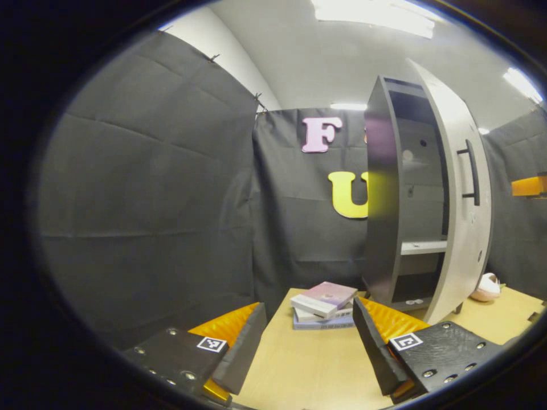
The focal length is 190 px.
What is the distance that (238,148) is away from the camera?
1.04m

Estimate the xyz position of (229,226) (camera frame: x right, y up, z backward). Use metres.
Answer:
(-0.232, -0.124, -0.925)

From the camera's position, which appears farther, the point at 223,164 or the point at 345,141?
the point at 345,141

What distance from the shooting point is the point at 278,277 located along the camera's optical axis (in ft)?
3.32

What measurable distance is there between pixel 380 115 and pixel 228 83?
91.8 cm

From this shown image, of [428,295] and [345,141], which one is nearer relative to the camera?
[428,295]

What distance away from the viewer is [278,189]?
1.07 meters

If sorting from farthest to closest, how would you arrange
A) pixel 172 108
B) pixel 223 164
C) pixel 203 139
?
pixel 223 164 > pixel 203 139 > pixel 172 108

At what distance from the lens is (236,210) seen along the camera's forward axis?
974 millimetres

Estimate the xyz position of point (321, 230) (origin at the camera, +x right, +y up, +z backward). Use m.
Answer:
(0.266, -0.165, -0.978)

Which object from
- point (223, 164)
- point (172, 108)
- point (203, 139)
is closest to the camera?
point (172, 108)

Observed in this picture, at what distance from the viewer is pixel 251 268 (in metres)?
1.02

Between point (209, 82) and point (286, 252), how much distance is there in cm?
116.3

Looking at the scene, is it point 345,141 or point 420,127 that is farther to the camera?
point 345,141

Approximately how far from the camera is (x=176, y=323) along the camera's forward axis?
1.715 ft

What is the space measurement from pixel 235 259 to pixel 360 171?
94.8cm

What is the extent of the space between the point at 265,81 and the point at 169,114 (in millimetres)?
2318

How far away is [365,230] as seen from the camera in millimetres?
912

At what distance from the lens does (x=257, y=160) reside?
45.03 inches

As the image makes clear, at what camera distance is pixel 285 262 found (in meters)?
1.01

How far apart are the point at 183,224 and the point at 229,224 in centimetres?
28.4

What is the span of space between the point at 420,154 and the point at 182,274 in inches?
47.04

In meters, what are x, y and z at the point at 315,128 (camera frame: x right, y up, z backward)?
(0.278, 0.622, -1.165)
